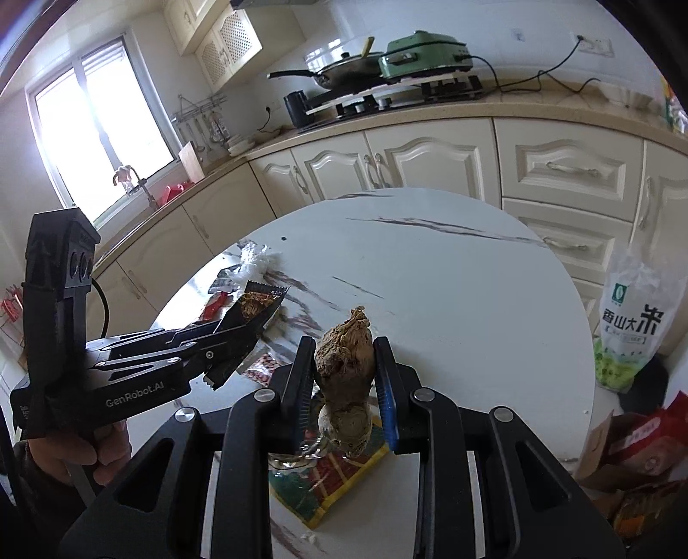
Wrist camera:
From where this photo was taken, how far away is the spot at pixel [231, 292]? (Unit: cm) No need to be exact. Spell it out. -> Thirty-four centimetres
Which lies at a shorter distance from the camera: the spot at pixel [376, 199] or the spot at pixel [452, 133]? -> The spot at pixel [376, 199]
Tell me the distance between the camera and the spot at pixel [344, 443]. (Unit: cm) No need to be exact. Spell it out. -> Ten centimetres
